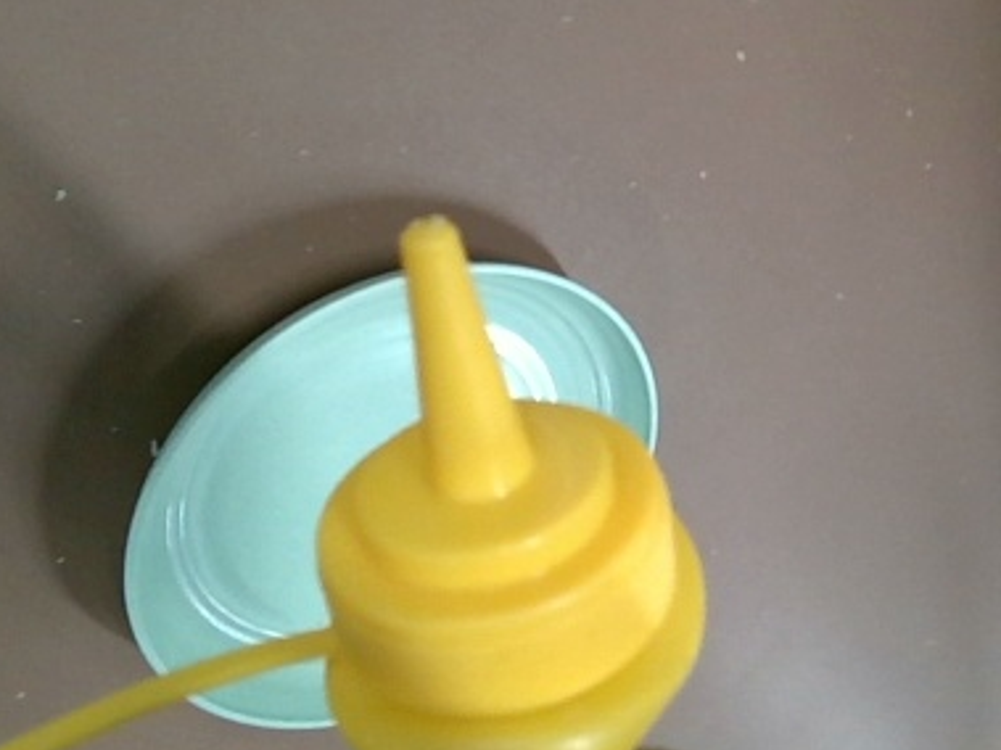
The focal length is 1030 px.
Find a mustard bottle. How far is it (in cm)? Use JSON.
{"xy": [511, 577], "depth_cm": 9.7}
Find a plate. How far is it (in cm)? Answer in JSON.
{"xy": [217, 577], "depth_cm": 34.6}
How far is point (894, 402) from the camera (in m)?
0.564
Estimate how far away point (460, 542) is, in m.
0.097
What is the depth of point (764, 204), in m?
0.426
